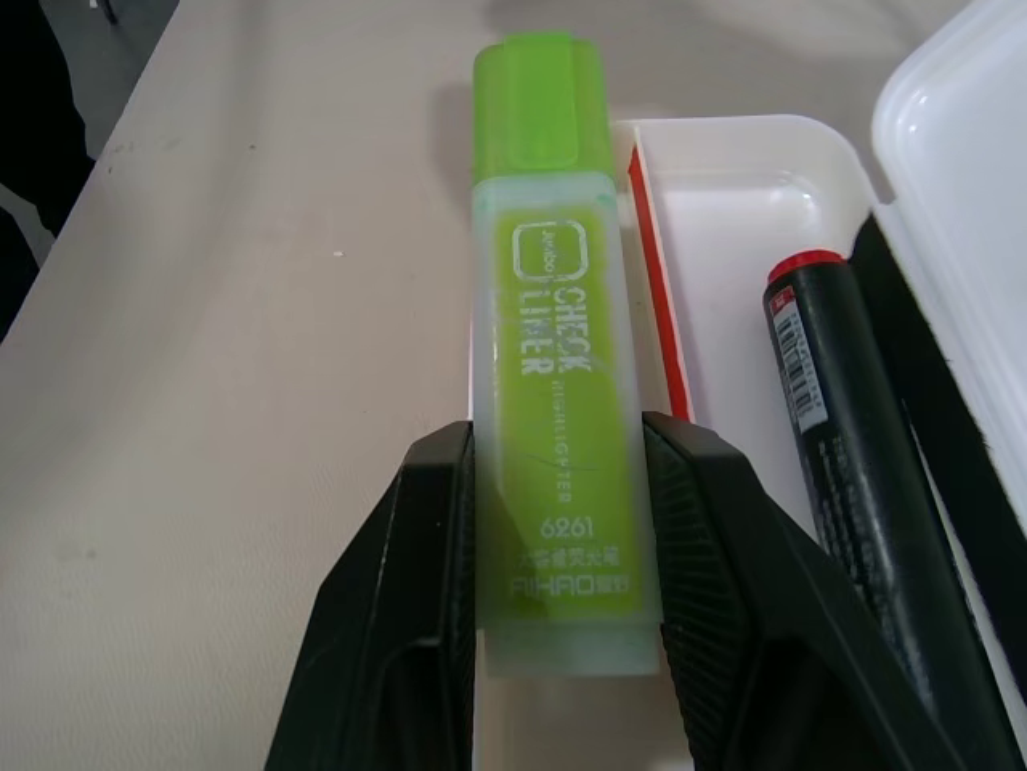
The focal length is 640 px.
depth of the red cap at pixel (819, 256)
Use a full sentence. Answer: In camera coordinates, the red cap at pixel (819, 256) has a depth of 13.9 cm.
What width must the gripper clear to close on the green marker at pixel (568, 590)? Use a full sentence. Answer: Width-wise, the green marker at pixel (568, 590) comes in at 2.3 cm.
